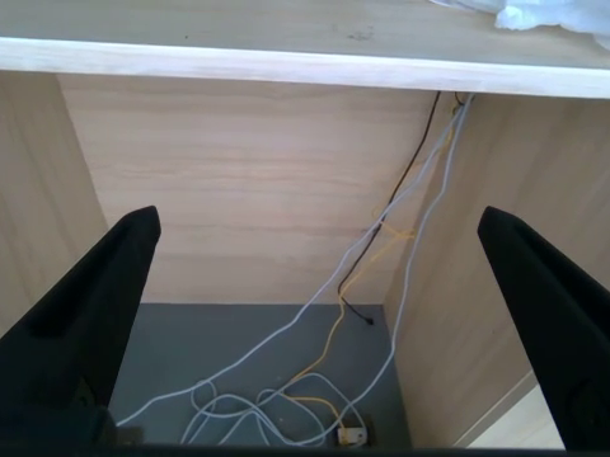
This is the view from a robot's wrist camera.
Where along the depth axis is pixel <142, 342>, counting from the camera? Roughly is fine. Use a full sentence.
The camera is separated from pixel <142, 342> by 1080 millimeters.
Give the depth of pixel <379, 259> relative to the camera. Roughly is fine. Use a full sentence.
The distance from the camera to pixel <379, 259> comes out to 1081 millimeters.
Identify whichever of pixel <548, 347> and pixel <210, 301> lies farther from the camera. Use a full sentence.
Between pixel <548, 347> and pixel <210, 301>, the object deeper in the scene is pixel <210, 301>.
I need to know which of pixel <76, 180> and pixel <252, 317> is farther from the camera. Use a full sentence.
Seen from the camera, of pixel <76, 180> and pixel <252, 317> the further one is pixel <252, 317>.
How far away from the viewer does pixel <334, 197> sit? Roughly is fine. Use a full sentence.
Pixel <334, 197> has a depth from the camera of 941 millimeters.
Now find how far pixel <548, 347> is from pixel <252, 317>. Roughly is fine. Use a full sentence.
The straight-line distance between pixel <252, 317> and pixel <548, 347> is 1091 millimeters.
